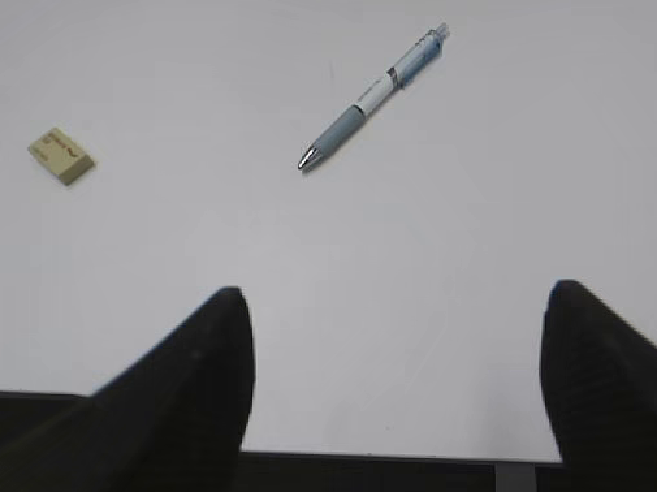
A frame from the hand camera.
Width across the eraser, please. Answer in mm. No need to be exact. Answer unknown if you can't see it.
Approximately 23 mm.

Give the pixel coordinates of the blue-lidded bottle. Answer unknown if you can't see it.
unknown

